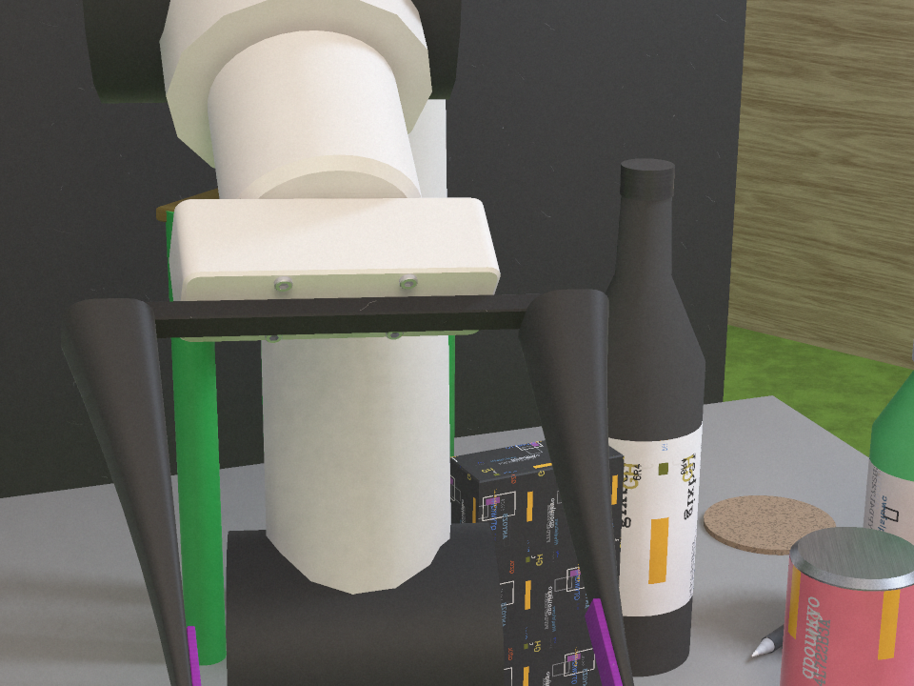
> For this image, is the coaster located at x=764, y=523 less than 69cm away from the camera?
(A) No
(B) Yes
A
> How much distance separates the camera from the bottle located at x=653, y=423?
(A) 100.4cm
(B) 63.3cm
A
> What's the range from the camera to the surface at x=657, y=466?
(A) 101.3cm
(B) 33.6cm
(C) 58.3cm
A
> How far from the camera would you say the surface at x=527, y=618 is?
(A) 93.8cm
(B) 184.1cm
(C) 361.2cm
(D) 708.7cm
A
